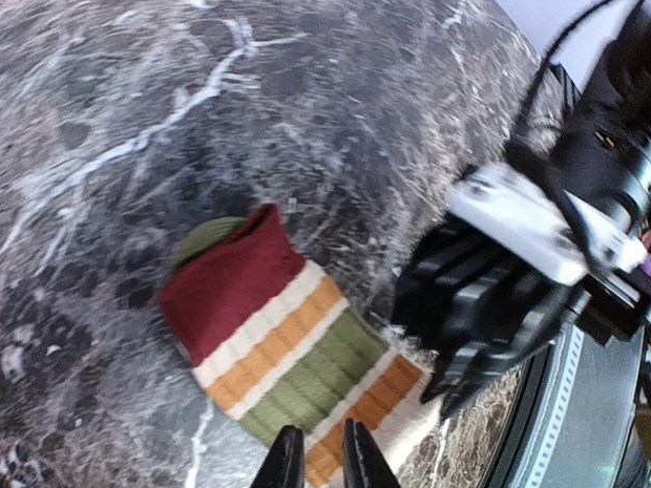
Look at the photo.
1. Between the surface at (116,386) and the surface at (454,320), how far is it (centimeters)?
14.7 centimeters
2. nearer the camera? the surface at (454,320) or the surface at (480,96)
the surface at (454,320)
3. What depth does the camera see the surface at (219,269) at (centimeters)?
15.1 centimeters
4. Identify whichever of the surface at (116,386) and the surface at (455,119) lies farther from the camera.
the surface at (455,119)
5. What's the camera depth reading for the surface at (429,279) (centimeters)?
7.0 centimeters
